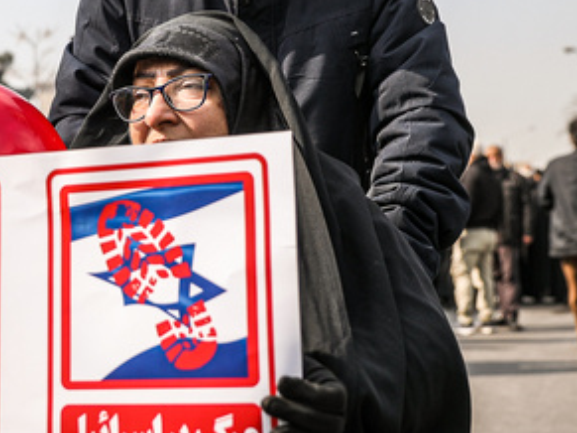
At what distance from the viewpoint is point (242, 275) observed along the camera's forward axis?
186 centimetres

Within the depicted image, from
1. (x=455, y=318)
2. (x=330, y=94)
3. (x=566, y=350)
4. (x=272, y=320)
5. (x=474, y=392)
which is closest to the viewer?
(x=272, y=320)

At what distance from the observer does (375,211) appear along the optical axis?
2.16 m

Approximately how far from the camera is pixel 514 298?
16.7 m

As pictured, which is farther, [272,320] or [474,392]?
[474,392]

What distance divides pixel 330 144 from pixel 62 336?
1.06 meters

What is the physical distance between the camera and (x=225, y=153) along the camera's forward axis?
1907 millimetres

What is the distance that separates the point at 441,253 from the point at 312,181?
26.4 inches

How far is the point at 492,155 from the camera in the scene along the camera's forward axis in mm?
17916

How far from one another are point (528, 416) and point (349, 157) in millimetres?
6627

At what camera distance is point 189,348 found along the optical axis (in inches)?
72.9

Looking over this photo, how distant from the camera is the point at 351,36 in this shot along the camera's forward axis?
2785 mm

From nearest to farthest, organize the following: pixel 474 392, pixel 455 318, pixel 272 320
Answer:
pixel 272 320, pixel 474 392, pixel 455 318

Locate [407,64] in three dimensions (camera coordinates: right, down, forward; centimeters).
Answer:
(25, -33, 270)

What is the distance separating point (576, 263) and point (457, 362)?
11596 millimetres

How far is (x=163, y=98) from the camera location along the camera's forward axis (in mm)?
2258

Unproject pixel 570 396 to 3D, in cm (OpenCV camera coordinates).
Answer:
(219, 141, 1004)

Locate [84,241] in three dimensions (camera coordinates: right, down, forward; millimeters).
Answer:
(-320, 40, 1904)

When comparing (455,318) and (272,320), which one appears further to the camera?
(455,318)

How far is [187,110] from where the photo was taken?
2.23 meters

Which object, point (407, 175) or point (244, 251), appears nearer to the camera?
point (244, 251)

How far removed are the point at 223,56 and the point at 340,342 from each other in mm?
635

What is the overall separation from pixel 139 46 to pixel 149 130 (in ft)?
0.53
